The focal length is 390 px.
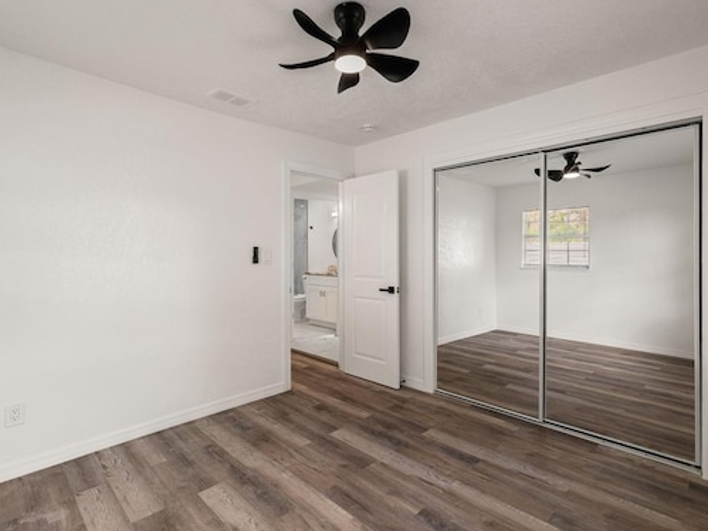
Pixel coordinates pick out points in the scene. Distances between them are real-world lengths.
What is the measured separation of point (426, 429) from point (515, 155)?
2297 mm

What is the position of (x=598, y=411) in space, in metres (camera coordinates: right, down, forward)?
(1.92, 1.14, 3.02)

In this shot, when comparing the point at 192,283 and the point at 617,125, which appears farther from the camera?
the point at 192,283

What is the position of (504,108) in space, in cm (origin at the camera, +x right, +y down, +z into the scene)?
(124, -129, 319)

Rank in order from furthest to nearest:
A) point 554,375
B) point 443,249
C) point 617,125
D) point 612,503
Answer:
point 443,249, point 554,375, point 617,125, point 612,503

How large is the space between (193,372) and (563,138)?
11.2 feet

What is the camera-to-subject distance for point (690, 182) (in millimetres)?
2430

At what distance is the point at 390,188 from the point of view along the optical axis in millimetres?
3863

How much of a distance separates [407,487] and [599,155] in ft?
8.64

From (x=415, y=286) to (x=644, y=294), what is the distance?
6.10ft

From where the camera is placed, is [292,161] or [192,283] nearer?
[192,283]

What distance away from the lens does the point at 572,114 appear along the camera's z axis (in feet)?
9.18

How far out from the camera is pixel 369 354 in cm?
410

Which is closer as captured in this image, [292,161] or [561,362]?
[561,362]

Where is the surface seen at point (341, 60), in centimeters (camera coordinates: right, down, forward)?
(-6, -103, 198)

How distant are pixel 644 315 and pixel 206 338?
11.2 feet

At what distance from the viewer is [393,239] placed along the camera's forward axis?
383 centimetres

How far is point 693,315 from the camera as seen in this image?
2434mm

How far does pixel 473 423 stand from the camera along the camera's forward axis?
9.98 ft

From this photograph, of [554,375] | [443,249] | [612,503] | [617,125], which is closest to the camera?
[612,503]

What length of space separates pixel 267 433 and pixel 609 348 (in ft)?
9.06

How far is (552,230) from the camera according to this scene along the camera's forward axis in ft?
9.93

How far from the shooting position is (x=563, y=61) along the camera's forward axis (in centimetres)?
246
